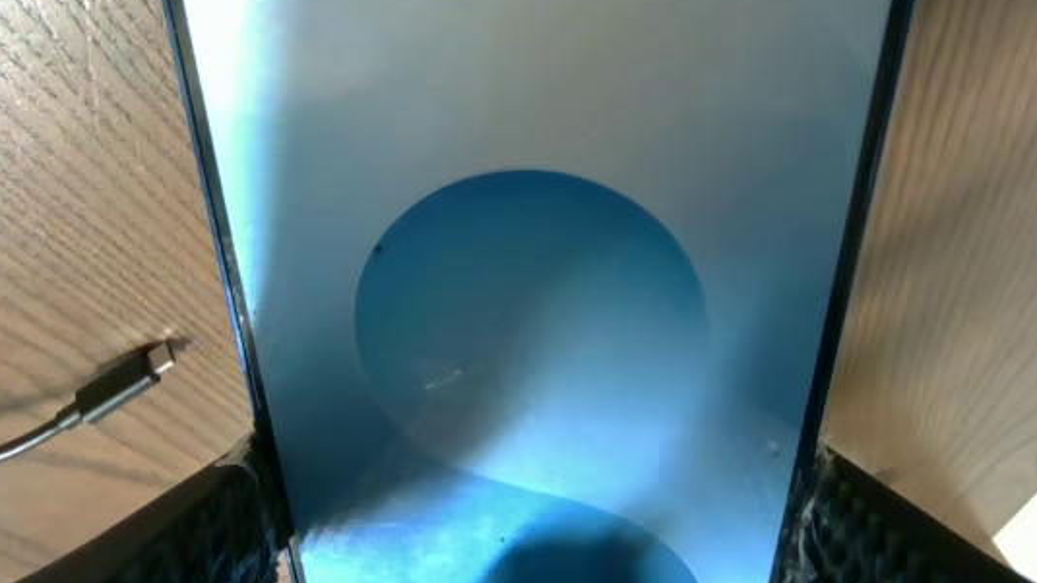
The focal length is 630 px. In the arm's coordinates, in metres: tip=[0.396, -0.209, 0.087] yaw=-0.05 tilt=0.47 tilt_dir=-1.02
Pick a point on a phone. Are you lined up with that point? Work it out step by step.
Phone: at (537, 109)
Spot straight below the gripper: (534, 480)
Offset right in the picture ≈ 0.005 m
Offset up in the picture ≈ 0.052 m
Picture right, in the arm's axes = (cos(yaw), sin(yaw)) = (cos(-0.05), sin(-0.05)) = (0.999, -0.050)
Picture up, in the arm's axes = (-sin(yaw), cos(yaw)) = (0.050, 0.999)
Move = offset right · picture right + offset up · picture up = 0.005 · (0.999, -0.050) + 0.052 · (0.050, 0.999) = (0.008, 0.052) m
New position = tip + move = (0.396, -0.209) + (0.008, 0.052) = (0.404, -0.157) m
Distance to move = √(0.008² + 0.052²) = 0.053 m
Lined up (within 0.02 m)? 0.053 ≥ 0.02, so no
